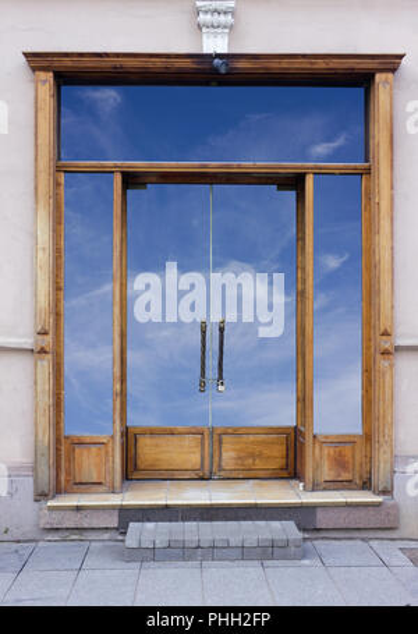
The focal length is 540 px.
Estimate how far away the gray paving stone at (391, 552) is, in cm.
423.8
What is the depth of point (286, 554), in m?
4.055
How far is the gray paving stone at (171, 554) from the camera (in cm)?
402.0
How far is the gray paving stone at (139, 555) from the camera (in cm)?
402.0
